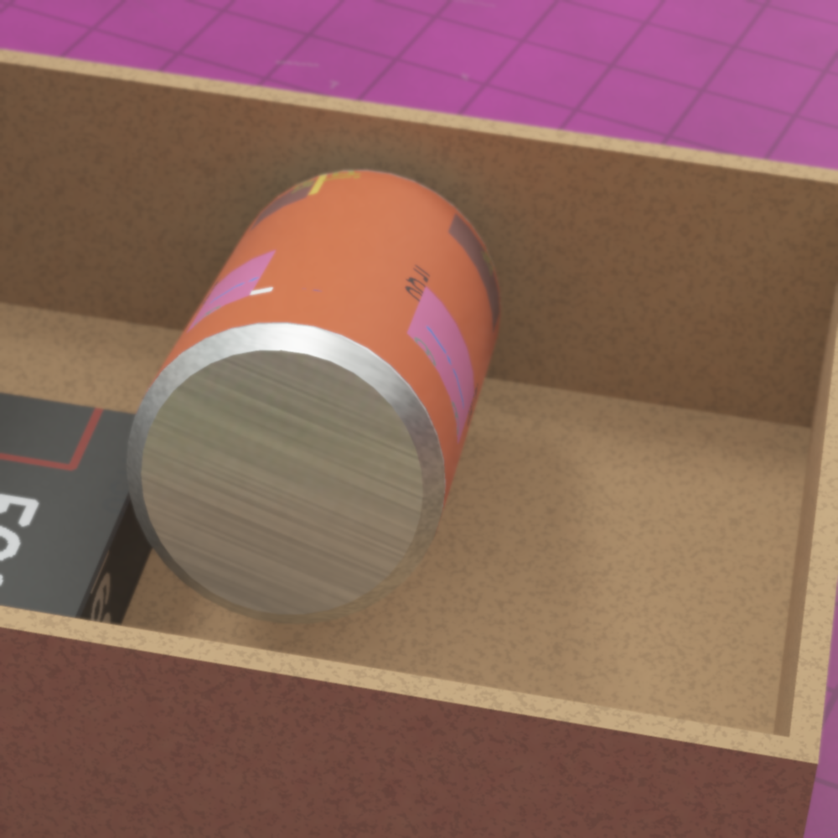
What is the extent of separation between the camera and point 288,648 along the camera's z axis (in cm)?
64.3

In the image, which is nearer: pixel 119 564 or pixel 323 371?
pixel 323 371

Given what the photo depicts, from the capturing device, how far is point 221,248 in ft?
2.354

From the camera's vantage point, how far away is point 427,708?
530mm

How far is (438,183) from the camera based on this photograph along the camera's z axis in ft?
2.277

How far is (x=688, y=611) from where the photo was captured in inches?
26.02

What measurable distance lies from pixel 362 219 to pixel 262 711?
148 millimetres

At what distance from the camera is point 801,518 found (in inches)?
26.58

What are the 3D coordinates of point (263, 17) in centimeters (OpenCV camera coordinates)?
(-4.7, -12.1, 86.8)

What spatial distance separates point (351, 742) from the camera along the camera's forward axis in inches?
21.22

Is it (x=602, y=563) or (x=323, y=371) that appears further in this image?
(x=602, y=563)

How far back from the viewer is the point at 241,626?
0.648 metres

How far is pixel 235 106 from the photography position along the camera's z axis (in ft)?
2.269

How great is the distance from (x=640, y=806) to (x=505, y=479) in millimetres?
171

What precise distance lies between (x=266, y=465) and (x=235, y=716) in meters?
0.064

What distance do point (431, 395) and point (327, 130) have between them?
0.405 feet

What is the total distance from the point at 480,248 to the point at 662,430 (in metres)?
0.071

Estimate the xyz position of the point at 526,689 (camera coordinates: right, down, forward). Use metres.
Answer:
(0.024, 0.060, 0.637)

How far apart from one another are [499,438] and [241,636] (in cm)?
9.6

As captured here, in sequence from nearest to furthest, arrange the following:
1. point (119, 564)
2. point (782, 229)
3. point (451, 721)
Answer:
point (451, 721)
point (119, 564)
point (782, 229)

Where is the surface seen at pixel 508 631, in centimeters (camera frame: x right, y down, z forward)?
(2.0, 4.8, 65.2)

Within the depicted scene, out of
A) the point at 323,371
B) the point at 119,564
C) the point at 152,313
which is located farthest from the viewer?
the point at 152,313

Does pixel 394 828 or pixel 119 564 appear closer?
pixel 394 828
